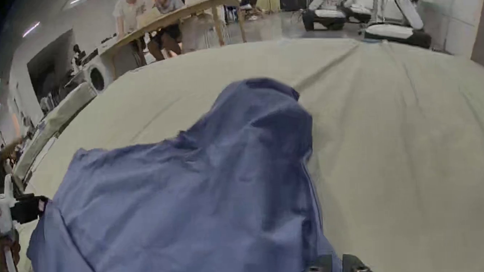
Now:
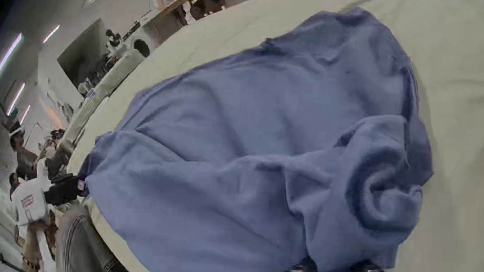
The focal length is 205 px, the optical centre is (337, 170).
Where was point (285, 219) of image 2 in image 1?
out of view
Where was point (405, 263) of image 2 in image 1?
out of view
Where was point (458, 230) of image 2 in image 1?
out of view
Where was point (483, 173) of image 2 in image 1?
out of view
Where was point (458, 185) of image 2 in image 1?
out of view
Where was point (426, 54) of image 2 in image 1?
out of view
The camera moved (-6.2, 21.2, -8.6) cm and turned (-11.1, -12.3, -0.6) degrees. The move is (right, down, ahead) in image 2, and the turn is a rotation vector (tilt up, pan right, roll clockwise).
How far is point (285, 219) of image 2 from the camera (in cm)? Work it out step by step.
In image 1: out of view, so can't triangulate
Depth by eye ≈ 12.1 cm
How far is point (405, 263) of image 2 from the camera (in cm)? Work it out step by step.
In image 1: out of view, so can't triangulate
Depth by eye ≈ 11.6 cm
